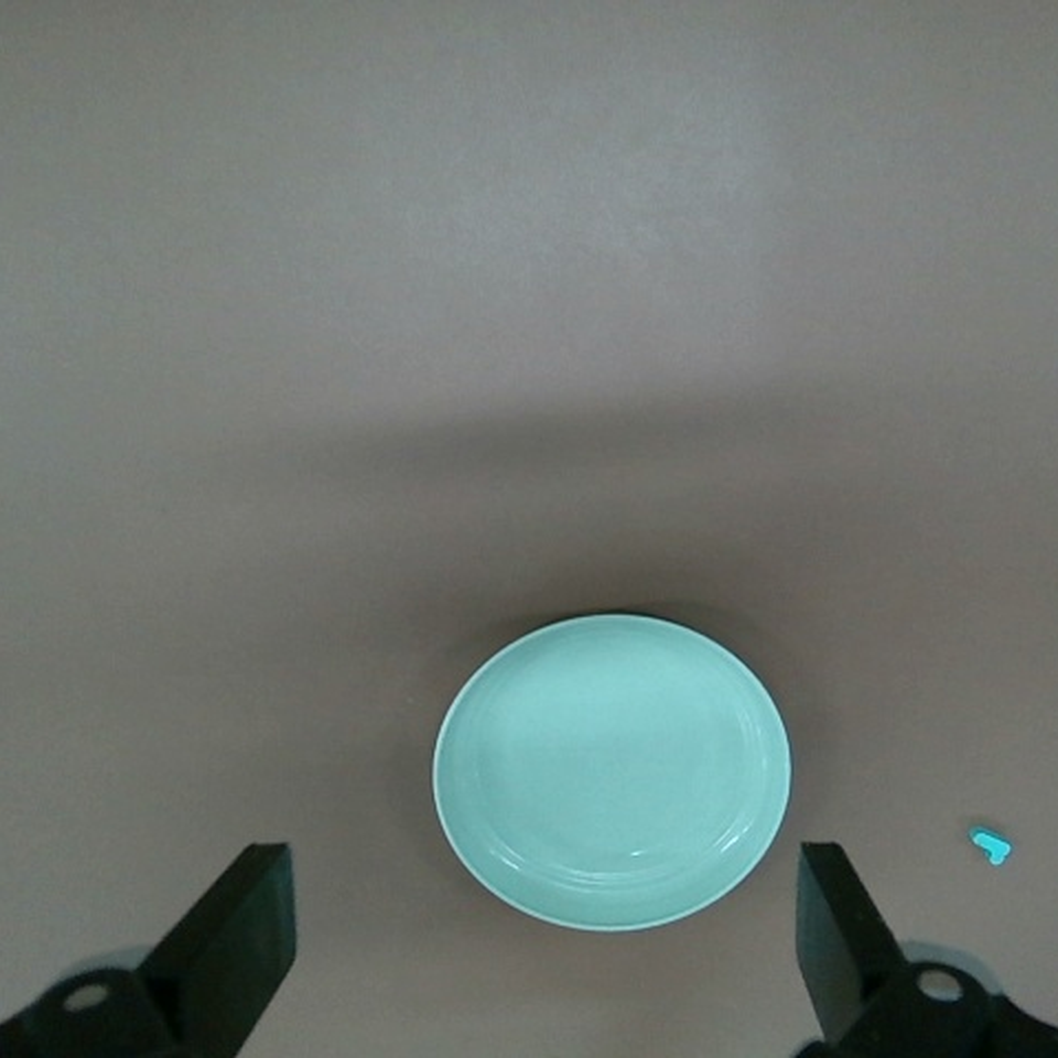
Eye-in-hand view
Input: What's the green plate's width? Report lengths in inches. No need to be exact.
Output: 8 inches
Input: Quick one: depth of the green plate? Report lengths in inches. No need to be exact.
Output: 19 inches
